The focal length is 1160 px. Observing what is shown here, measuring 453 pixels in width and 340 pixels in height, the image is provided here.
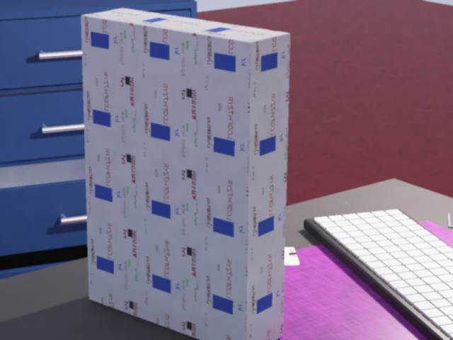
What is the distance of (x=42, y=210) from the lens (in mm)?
2157

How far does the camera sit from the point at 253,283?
1.070 meters

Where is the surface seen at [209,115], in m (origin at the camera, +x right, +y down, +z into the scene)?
(-0.015, -0.049, 1.045)

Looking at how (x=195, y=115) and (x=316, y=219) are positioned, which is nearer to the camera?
(x=195, y=115)

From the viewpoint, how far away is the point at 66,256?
8.059 ft

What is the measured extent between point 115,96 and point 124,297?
0.207m

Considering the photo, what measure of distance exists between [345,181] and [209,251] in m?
2.535

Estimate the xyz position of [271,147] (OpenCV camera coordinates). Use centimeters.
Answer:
(4.1, -2.0, 105.1)

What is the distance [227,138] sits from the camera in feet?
3.405

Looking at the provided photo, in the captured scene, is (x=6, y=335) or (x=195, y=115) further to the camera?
(x=6, y=335)

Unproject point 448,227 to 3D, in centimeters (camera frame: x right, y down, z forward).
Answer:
(27.4, 7.0, 143.1)

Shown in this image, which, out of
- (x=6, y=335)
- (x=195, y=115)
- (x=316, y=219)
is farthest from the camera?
(x=316, y=219)

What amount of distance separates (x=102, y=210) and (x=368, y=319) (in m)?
0.289

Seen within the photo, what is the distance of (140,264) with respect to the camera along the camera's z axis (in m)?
1.147

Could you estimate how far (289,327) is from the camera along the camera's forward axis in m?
1.148

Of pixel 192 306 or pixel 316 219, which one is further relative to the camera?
pixel 316 219

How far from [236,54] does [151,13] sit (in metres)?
0.156

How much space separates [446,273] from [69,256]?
134.2 cm

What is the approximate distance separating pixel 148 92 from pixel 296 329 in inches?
10.88

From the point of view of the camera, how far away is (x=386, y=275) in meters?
1.236

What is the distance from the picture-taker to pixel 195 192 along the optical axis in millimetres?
1078

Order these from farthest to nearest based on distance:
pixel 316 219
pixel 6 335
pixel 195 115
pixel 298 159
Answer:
1. pixel 298 159
2. pixel 316 219
3. pixel 6 335
4. pixel 195 115

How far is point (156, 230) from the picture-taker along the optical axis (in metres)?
1.122
